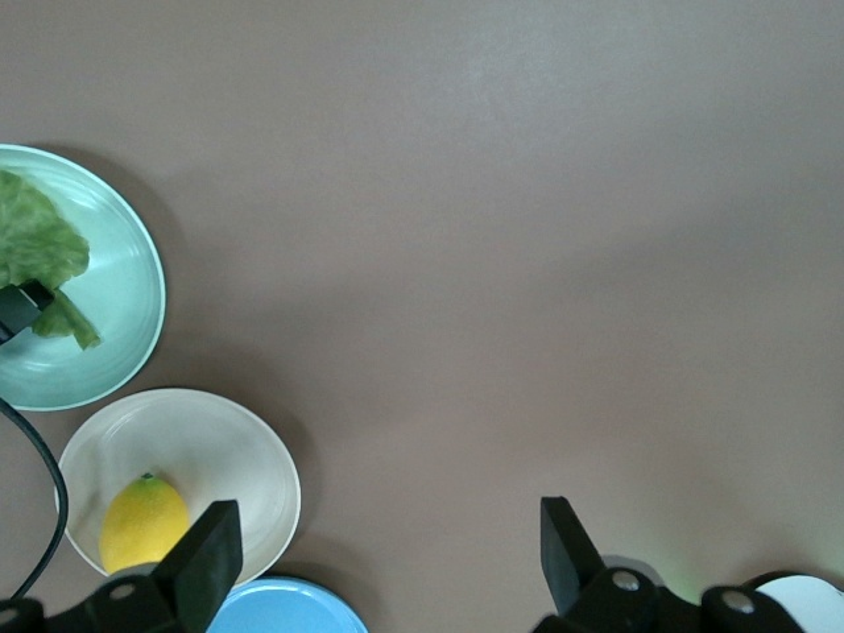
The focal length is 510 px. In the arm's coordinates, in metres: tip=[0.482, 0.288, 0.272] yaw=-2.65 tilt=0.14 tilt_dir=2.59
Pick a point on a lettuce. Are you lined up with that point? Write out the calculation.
Lettuce: at (33, 238)
Going straight down, the gripper lands at: (385, 313)
Error right in the picture ≈ -0.261 m
Error up in the picture ≈ 0.070 m
Picture right, in the arm's axes = (cos(yaw), sin(yaw)) = (cos(-2.65), sin(-2.65)) = (-0.882, -0.472)
Picture up, in the arm's axes = (-sin(yaw), cos(yaw)) = (0.472, -0.882)
Move = error right × picture right + error up × picture up = -0.261 × (-0.882, -0.472) + 0.070 × (0.472, -0.882) = (0.263, 0.061) m
Target = tip + move = (0.482, 0.288) + (0.263, 0.061) = (0.745, 0.349) m
Distance to move = √(0.263² + 0.061²) = 0.270 m
Lined up (within 0.02 m)? 0.270 ≥ 0.02, so no
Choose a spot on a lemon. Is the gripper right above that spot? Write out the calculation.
Lemon: at (143, 522)
Going straight down, the gripper lands at: (385, 313)
Error right in the picture ≈ -0.191 m
Error up in the picture ≈ -0.144 m
Picture right, in the arm's axes = (cos(yaw), sin(yaw)) = (cos(-2.65), sin(-2.65)) = (-0.882, -0.472)
Picture up, in the arm's axes = (-sin(yaw), cos(yaw)) = (0.472, -0.882)
Move = error right × picture right + error up × picture up = -0.191 × (-0.882, -0.472) + (-0.144) × (0.472, -0.882) = (0.100, 0.217) m
Target = tip + move = (0.482, 0.288) + (0.100, 0.217) = (0.582, 0.505) m
Distance to move = √(0.100² + 0.217²) = 0.239 m
Lined up (within 0.02 m)? 0.239 ≥ 0.02, so no
